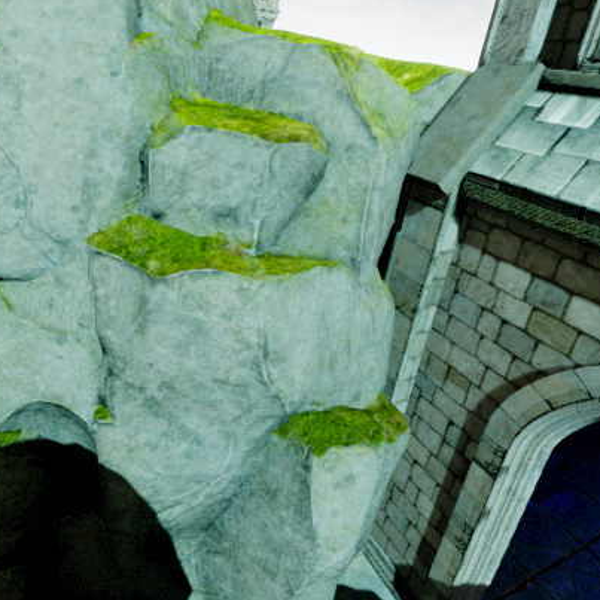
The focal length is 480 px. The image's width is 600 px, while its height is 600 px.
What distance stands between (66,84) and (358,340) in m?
4.12

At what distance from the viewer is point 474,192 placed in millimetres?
5765

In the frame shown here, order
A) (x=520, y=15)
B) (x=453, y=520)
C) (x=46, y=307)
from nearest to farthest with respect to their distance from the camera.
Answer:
(x=46, y=307) → (x=520, y=15) → (x=453, y=520)

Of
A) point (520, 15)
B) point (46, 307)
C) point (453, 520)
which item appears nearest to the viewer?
point (46, 307)

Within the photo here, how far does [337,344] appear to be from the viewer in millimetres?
5343

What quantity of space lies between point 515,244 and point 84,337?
4877 mm

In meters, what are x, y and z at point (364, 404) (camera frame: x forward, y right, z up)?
(6.24, 0.74, -1.22)

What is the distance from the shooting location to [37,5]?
12.6 feet

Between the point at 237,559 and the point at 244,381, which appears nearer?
the point at 244,381

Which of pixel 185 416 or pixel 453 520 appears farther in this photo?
pixel 453 520

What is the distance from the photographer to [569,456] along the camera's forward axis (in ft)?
37.7

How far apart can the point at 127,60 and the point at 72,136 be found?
0.93 meters

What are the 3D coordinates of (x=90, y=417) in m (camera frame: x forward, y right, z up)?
(5.14, -2.28, -1.25)

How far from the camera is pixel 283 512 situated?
17.1 ft

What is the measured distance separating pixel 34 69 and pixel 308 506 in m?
4.95

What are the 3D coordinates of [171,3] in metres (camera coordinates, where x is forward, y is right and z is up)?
(4.50, -1.34, 3.12)

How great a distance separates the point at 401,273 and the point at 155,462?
3906 mm

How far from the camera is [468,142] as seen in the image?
563 centimetres

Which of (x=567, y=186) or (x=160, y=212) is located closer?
(x=160, y=212)

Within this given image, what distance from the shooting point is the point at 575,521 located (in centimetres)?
1001

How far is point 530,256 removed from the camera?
558 centimetres

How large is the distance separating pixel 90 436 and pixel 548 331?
17.1 ft

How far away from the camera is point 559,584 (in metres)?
8.82
